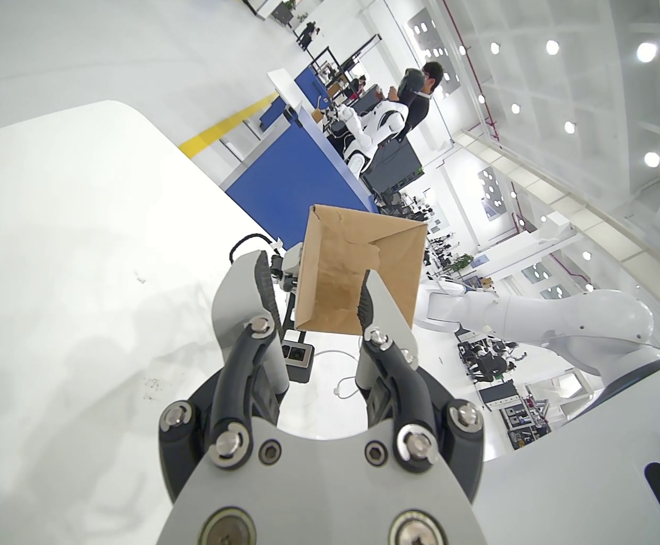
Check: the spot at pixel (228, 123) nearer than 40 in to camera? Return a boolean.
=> False
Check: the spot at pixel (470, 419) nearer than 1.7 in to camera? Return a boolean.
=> False
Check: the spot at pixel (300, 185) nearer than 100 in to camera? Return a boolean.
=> True
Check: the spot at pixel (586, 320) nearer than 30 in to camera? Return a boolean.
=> True
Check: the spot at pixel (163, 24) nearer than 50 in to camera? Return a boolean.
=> False
